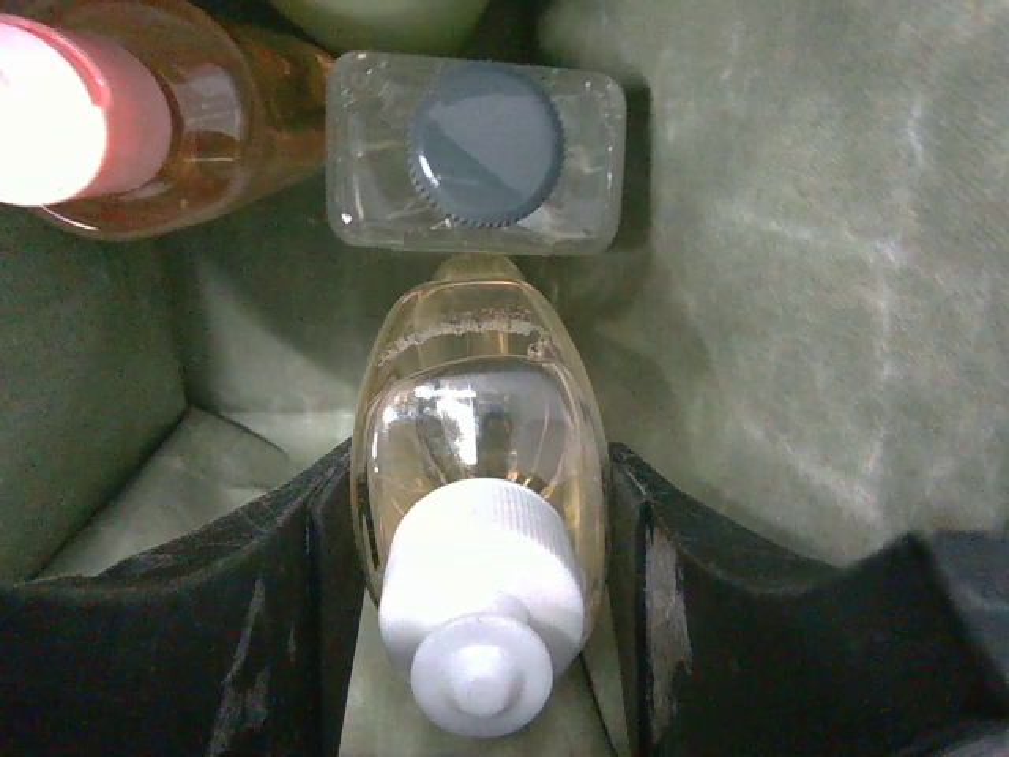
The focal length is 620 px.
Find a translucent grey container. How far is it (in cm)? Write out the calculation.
Position in the image: (461, 156)
Edges: (329, 147), (622, 167)
Apparent span = √((622 - 329)² + (167 - 147)²) = 294 px
True span ≈ 6.6 cm
Distance = focal length · true span / apparent span = 620 · 6.6 / 294 = 13.9 cm
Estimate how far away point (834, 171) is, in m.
0.09
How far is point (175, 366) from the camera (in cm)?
30.9
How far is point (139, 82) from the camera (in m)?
0.12
